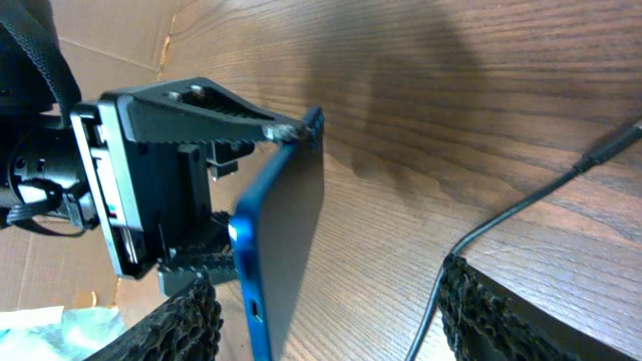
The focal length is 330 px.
Q1. How far left or right, up or down, and forward or back must the fingertips move to reach the phone? Tell me briefly.
A1. 0.6 inches left, 0.3 inches up and 1.2 inches forward in the hand's frame.

